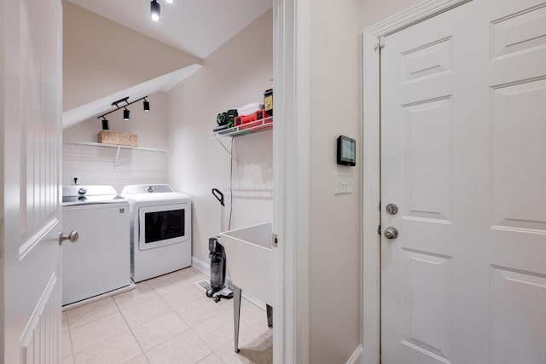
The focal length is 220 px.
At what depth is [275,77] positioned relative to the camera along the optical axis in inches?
40.1

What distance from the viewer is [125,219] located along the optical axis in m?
2.52

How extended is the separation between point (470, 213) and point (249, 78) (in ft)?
7.01

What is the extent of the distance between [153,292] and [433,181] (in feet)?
9.26

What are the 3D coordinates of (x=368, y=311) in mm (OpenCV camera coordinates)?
(610, 832, 1397)

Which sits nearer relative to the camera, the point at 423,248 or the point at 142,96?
the point at 423,248

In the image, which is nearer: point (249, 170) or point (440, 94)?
point (440, 94)

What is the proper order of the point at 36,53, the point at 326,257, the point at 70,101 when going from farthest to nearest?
the point at 70,101 → the point at 326,257 → the point at 36,53

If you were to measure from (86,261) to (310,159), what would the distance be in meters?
2.59

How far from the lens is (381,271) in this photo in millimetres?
1384

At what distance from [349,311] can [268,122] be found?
1.47 meters

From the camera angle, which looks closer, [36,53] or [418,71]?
[36,53]

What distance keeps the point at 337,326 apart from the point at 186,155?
2.97m

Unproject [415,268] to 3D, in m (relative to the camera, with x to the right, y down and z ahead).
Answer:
(0.83, 0.50, 1.26)

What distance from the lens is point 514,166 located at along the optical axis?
3.30 feet

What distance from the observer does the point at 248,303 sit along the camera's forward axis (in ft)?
7.39

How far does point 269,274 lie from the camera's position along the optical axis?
1245 mm

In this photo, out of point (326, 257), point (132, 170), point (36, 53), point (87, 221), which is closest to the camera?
point (36, 53)

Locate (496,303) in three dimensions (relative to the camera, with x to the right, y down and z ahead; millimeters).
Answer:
(1077, 583, 1048)

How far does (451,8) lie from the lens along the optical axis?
3.72 ft

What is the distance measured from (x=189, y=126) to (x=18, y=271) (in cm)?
307

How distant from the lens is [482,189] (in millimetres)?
1077

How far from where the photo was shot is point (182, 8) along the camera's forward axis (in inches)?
78.4
